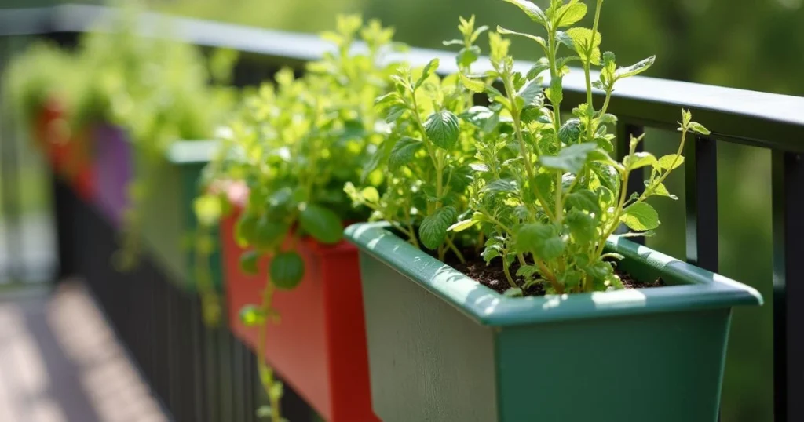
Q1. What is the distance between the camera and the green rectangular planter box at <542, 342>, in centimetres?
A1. 114.7 centimetres

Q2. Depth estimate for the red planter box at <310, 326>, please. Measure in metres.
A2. 1.589 metres

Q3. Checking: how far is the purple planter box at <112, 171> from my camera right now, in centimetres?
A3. 269.5 centimetres

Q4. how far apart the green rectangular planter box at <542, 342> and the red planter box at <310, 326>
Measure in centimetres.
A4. 48.1 centimetres

